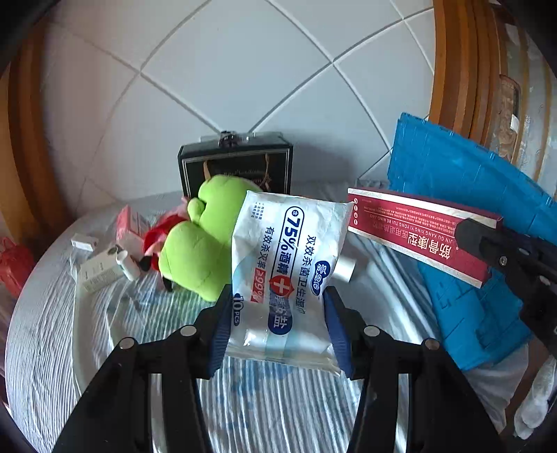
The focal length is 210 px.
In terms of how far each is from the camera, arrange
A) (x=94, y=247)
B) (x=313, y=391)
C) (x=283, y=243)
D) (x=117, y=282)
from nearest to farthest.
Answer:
(x=283, y=243) < (x=313, y=391) < (x=117, y=282) < (x=94, y=247)

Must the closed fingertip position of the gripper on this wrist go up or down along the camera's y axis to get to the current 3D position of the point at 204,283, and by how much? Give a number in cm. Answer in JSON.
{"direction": "down", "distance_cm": 3.3}

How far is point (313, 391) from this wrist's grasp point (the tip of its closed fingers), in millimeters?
206

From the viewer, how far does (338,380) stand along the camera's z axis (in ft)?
0.786

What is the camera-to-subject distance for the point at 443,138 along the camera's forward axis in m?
0.259

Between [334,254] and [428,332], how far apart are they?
30.7 centimetres

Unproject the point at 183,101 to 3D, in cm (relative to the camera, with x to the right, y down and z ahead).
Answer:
(-27.2, -38.5, 48.6)

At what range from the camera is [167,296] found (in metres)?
0.338

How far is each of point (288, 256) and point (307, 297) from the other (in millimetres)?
25

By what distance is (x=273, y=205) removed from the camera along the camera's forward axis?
0.441ft

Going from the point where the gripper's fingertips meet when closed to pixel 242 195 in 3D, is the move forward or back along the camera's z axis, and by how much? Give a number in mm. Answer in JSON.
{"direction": "forward", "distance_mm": 177}

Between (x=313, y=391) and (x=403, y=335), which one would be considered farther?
(x=403, y=335)

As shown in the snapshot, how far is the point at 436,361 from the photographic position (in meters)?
0.049

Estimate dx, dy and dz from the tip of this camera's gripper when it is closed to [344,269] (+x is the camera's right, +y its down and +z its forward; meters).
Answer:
(0.117, 0.025, 0.231)

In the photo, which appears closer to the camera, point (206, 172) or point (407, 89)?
point (206, 172)

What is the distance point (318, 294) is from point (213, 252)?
21.0 cm

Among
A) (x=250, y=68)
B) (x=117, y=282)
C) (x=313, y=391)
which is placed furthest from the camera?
(x=250, y=68)

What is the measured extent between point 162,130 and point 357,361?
692mm

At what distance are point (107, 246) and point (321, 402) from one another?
57.4 cm

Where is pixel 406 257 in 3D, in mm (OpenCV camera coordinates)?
(298, 52, 432)

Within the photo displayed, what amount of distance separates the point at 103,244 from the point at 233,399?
49.0 cm

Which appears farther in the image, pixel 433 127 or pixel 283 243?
pixel 433 127

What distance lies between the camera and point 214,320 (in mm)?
82

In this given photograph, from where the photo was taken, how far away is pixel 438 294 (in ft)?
0.840

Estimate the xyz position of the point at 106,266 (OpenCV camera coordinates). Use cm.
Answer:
(-35.5, 6.4, 33.6)

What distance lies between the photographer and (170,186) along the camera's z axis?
2.098ft

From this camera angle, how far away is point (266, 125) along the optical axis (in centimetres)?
59.1
